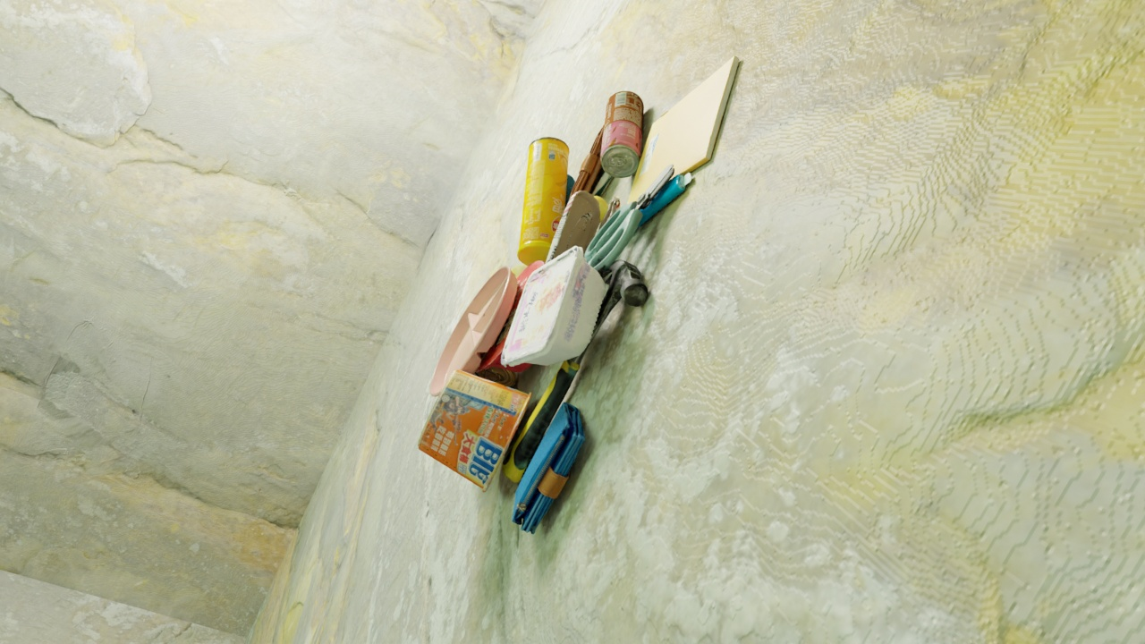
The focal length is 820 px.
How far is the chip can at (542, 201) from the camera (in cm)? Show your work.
Edge pixels: (552, 137), (538, 260)
Physical size across the view ≈ 20.0 cm
Size in pixels = √((552 − 538)² + (260 − 137)²) = 124 px
Distance = focal length × physical size / size in pixels = 820 × 20.0 / 124 = 132.3 cm
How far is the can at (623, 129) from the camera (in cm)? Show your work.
Edge pixels: (629, 91), (616, 178)
Physical size across the view ≈ 12.8 cm
Size in pixels = √((629 − 616)² + (178 − 91)²) = 88 px
Distance = focal length × physical size / size in pixels = 820 × 12.8 / 88 = 119.3 cm
